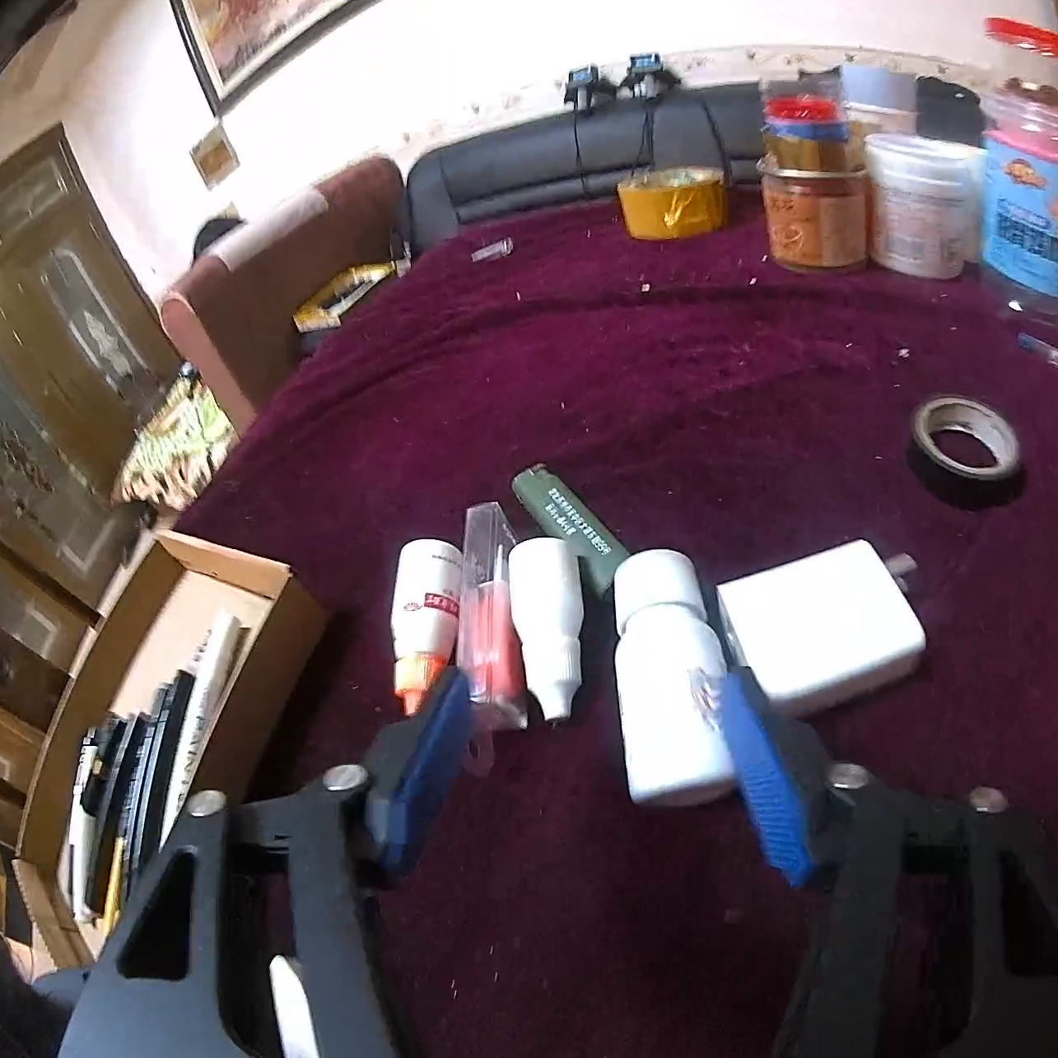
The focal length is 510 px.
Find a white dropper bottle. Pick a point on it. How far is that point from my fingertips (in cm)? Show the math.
Where the fingertips would meet: pixel (601, 681), depth: about 12.9 cm
White dropper bottle: pixel (551, 618), depth: about 17.5 cm
Ahead = object depth - fingertip depth = 17.5 - 12.9 = 4.6 cm
Right of the fingertips: about -1.7 cm
Down from the fingertips: about -1.0 cm
Distance = sqrt(ahead^2 + right^2 + down^2) = sqrt(4.6^2 + (-1.7)^2 + (-1.0)^2) = 5.0 cm
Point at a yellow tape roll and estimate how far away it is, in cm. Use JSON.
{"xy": [670, 202], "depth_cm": 39.0}
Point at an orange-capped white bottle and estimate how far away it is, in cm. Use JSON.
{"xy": [423, 618], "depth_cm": 18.5}
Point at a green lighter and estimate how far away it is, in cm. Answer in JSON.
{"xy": [575, 528], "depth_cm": 20.9}
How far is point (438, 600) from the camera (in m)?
0.189
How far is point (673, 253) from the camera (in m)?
0.388
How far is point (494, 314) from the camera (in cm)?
38.2
